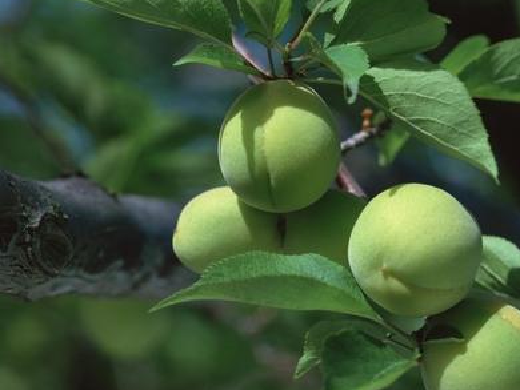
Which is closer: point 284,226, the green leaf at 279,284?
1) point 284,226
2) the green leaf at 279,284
2
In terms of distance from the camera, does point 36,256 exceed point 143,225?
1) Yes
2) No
2
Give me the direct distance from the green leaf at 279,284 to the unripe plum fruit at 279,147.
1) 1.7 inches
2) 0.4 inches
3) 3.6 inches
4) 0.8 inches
1
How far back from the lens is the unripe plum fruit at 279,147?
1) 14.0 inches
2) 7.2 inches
1
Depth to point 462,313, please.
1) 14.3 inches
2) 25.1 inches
1
